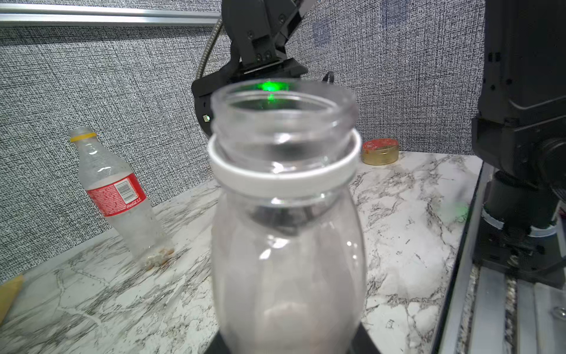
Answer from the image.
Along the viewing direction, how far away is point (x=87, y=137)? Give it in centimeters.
28.4 cm

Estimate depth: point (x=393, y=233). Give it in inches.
12.6 in

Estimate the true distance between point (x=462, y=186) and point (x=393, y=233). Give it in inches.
7.6 in

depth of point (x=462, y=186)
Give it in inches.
15.1 in

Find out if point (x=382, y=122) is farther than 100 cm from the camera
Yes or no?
no

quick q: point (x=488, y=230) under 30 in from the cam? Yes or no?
yes

